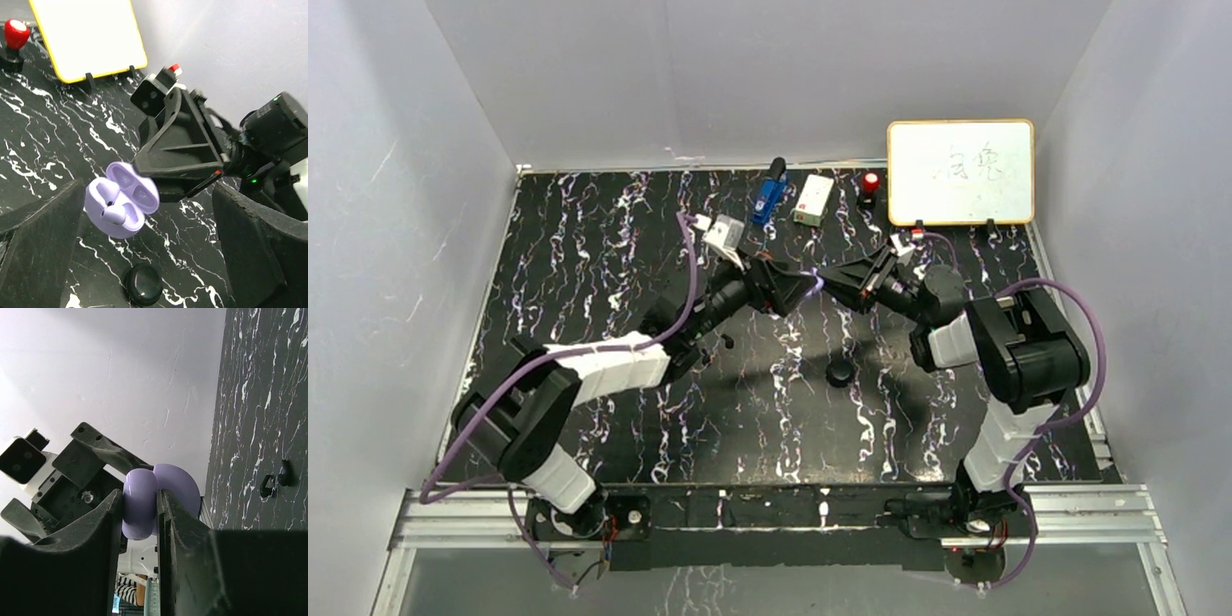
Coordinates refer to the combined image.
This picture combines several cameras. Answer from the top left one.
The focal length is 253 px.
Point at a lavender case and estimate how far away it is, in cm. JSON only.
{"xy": [134, 197], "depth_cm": 18.8}
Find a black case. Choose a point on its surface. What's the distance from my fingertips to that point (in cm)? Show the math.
Where the fingertips would meet: at (146, 187), depth ≈ 14.9 cm
Black case: at (143, 285), depth ≈ 30.2 cm
Ahead = object depth - fingertip depth = 30.2 - 14.9 = 15.3 cm
Right of the fingertips ≈ -0.6 cm
Down from the fingertips ≈ 13.7 cm
Distance = √(ahead² + right² + down²) = √(15.3² + (-0.6)² + 13.7²) = 20.5 cm
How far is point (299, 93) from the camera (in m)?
0.547
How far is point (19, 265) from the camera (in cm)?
7.7
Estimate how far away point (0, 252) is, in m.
0.068
